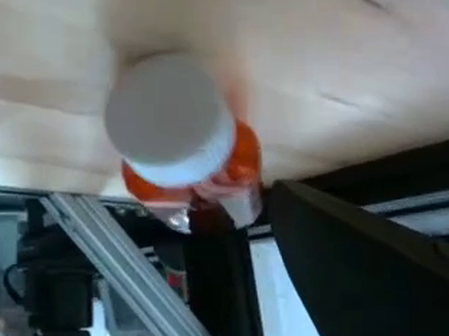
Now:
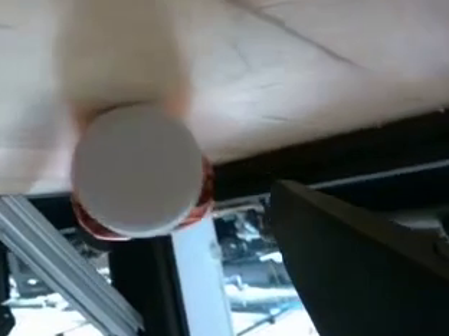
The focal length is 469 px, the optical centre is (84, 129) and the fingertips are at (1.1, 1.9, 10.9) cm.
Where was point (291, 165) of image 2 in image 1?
[379, 177]
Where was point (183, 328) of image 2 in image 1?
out of view
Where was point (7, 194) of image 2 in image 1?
[82, 193]
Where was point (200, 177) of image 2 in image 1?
[228, 139]
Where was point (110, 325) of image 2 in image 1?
out of view
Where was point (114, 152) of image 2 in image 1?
[147, 97]
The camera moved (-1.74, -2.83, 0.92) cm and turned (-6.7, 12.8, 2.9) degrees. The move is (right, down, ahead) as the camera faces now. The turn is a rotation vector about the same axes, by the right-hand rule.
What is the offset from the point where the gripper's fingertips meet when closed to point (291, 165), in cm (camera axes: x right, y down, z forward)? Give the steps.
Same point in image 1: (379, 177)
Lens distortion: small
With the camera's turn undone = (379, 177) rotated by (6.7, -12.8, -2.9) degrees = (249, 109)
Shift in y = 109 - 165 = -56 px
Pixels from centre = 109 - 129 = -20 px
Depth = (focal length × move down - pixels from centre × move ahead) / shift = (469 × (-2.83) - (-20) × 0.92) / (-56) = (-1327.27 - (-18.4)) / (-56) = -1308.87 / (-56) = 23.4 cm
Right of the camera = (x - centre x) × depth / focal length = (291 - 84) × 23.4 / 469 = 10.3 cm
Down from the camera = (y - centre y) × depth / focal length = (165 - 129) × 23.4 / 469 = 1.8 cm
Offset = (right, down, depth) - fingertips = (10.3, 1.8, 23.4) - (1.1, 1.9, 10.9) = (9.2, -0.1, 12.5) cm
Between the fingers? no
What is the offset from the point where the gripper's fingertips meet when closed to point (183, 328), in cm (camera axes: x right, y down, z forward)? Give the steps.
Same point in image 1: out of view, so can't triangulate
Depth by eye ≈ 29.8 cm
Right of the camera = (x - centre x) × depth / focal length = (183 - 84) × 29.8 / 469 = 6.3 cm
Down from the camera = (y - centre y) × depth / focal length = (328 - 129) × 29.8 / 469 = 12.6 cm
Offset = (right, down, depth) - fingertips = (6.3, 12.6, 29.8) - (1.1, 1.9, 10.9) = (5.2, 10.7, 18.9) cm
Between the fingers? no
